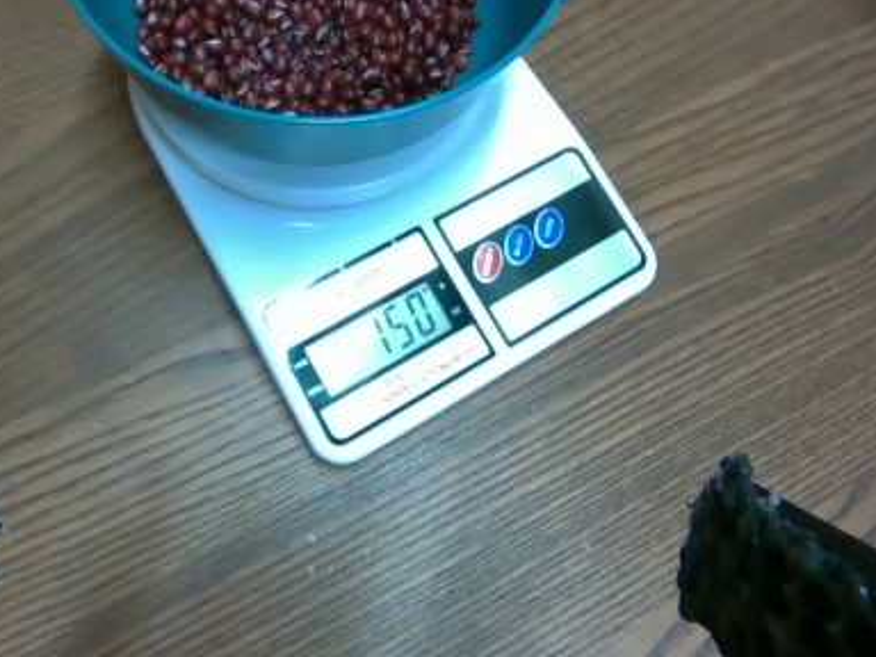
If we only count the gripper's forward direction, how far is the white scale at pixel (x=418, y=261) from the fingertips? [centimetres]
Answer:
approximately 17.5 centimetres
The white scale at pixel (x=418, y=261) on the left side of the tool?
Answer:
no
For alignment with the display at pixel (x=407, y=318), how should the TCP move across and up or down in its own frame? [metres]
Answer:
right by 0.020 metres; down by 0.069 metres
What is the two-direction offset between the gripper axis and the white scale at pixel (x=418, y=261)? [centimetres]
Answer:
right by 2.5 centimetres; down by 5.3 centimetres
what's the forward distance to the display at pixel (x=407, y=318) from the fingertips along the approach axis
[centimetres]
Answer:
approximately 16.0 centimetres
